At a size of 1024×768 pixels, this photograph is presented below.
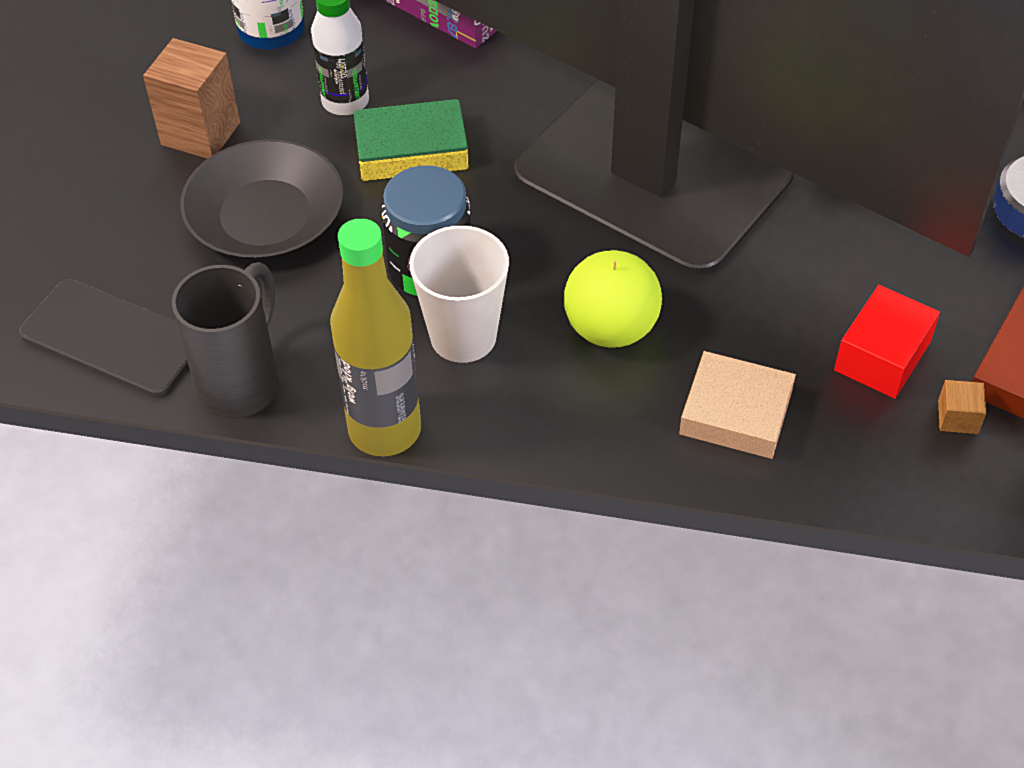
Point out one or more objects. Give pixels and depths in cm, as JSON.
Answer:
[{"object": "block", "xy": [192, 98], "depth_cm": 142.2}, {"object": "box", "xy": [737, 404], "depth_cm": 127.2}]

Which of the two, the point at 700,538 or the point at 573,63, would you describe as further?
the point at 700,538

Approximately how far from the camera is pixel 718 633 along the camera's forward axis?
2.16 metres

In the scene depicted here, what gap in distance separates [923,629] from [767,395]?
100.7cm

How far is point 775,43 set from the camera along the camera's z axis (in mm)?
1256

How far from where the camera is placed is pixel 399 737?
207.4cm

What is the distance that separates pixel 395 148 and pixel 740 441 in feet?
1.40

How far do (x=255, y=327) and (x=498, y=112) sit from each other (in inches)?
15.75

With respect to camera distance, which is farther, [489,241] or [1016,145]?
[1016,145]

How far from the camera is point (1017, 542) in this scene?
1.22m

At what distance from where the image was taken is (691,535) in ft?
7.40

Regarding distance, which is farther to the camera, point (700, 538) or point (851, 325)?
point (700, 538)

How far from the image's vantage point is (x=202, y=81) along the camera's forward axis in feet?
4.66

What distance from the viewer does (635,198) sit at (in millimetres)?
1430

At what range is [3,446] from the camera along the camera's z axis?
2.36 metres

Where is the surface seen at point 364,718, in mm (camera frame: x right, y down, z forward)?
(-195, 442, 2091)

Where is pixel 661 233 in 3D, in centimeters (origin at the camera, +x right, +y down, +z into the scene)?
(13.3, -13.4, 140.4)

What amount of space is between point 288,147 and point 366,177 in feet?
0.25
